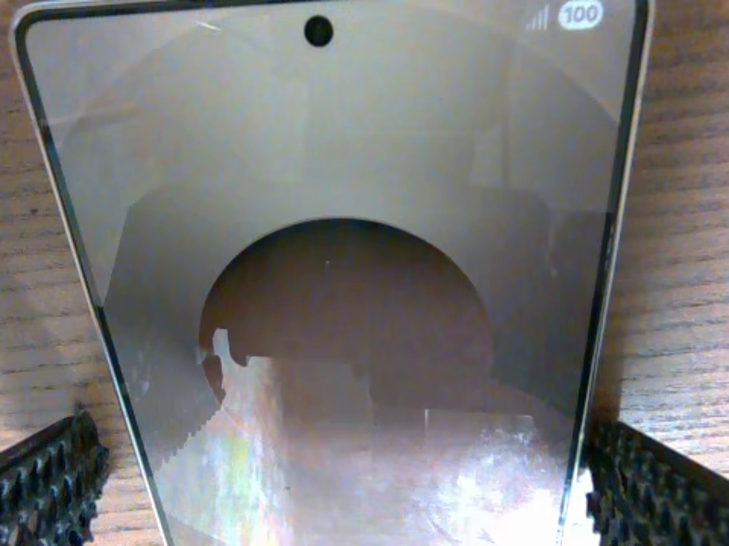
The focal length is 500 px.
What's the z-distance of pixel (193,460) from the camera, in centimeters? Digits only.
9.4
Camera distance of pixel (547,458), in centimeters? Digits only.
9.2
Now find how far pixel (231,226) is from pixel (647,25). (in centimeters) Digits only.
6.3
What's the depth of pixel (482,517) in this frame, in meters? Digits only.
0.099
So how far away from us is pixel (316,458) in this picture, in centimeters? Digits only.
9.4
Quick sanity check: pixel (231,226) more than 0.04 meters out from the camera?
Yes
